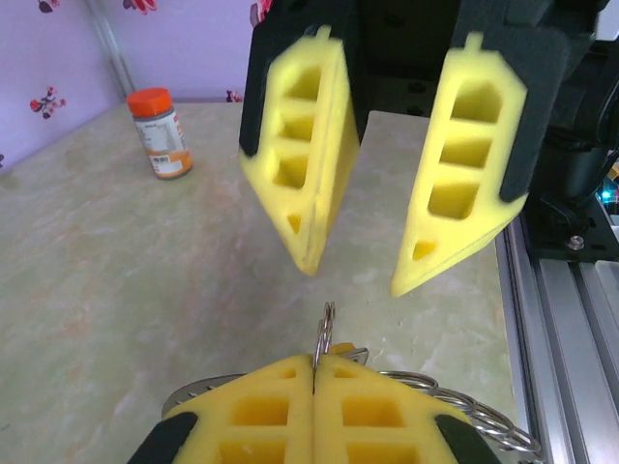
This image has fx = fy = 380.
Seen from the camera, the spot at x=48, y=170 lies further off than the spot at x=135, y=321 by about 25.9 cm.
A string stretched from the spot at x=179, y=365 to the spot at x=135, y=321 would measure 6.9 cm.
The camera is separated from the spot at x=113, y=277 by 37.2 cm.
